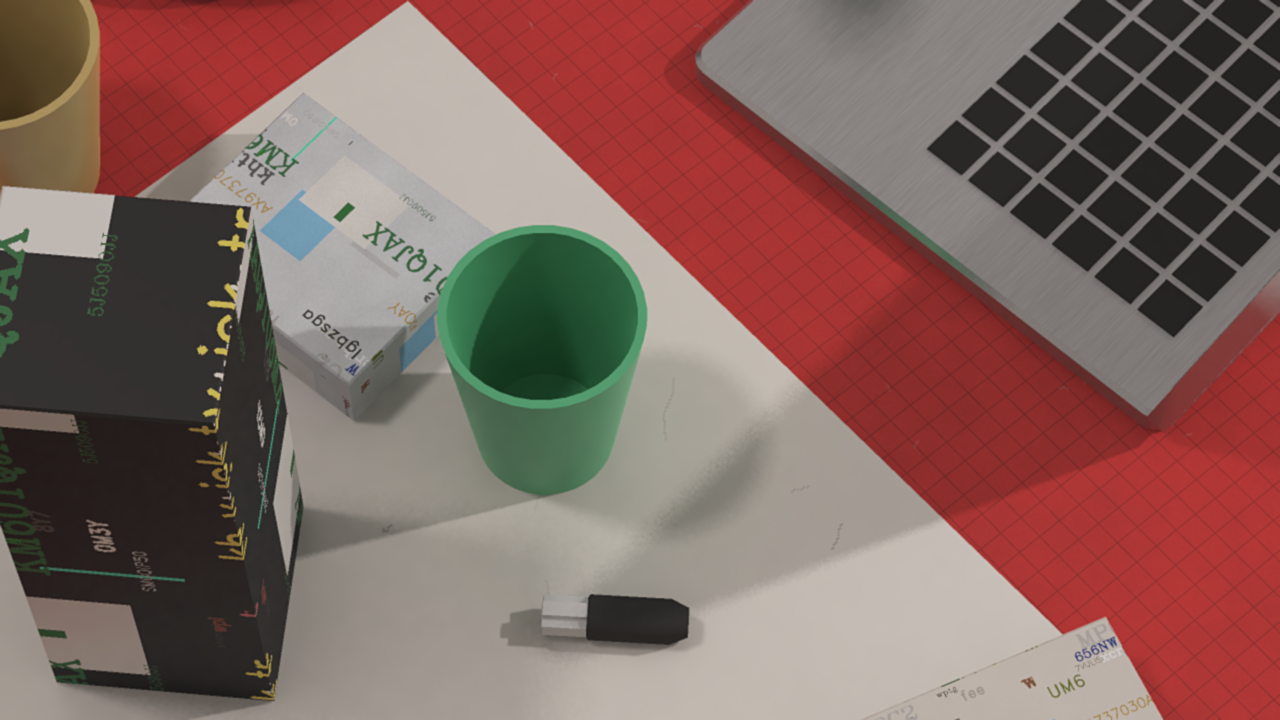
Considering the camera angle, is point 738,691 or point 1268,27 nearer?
point 738,691

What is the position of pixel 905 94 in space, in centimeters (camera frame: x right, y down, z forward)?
(9.5, -9.5, 121.0)

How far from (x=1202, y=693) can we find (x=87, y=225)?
0.401m

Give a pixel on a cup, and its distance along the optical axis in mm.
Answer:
(543, 346), 1151 mm

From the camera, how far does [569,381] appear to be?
1.163m

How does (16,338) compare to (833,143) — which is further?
(833,143)

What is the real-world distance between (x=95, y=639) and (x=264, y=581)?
60 millimetres

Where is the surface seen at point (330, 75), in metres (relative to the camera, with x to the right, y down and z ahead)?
(-0.112, -0.103, 1.225)

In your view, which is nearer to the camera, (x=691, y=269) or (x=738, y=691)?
(x=738, y=691)

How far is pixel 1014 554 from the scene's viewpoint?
3.735ft

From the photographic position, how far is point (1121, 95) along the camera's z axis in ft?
3.974

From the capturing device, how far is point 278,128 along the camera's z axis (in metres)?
1.182

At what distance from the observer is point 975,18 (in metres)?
1.226

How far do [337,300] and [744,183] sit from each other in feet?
0.513

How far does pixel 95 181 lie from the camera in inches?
47.17

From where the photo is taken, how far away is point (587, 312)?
1128mm

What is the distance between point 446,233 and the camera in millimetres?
1163

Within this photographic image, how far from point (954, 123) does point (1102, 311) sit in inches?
3.51
